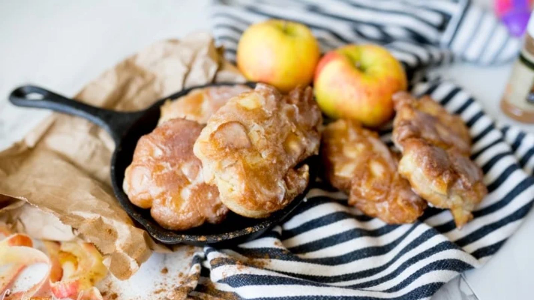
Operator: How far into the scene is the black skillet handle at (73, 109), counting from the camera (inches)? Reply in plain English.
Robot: I'd estimate 22.6 in.
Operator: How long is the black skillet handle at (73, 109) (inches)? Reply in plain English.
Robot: Best guess, 3.8 in.
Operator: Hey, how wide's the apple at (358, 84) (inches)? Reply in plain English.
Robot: Approximately 3.0 in.
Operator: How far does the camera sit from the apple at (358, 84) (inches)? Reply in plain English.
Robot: About 23.3 in from the camera.
